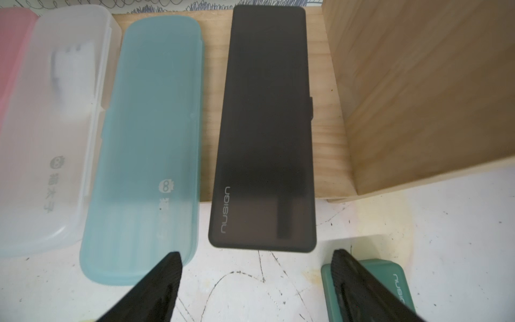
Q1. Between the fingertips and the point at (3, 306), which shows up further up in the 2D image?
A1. the fingertips

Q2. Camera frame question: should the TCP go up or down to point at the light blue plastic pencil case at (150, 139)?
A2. up

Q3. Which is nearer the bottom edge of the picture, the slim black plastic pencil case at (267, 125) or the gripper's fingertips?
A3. the gripper's fingertips

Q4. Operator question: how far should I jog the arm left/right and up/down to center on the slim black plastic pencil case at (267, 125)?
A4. right: 0.8 cm and up: 4.8 cm

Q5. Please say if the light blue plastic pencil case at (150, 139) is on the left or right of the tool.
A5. left

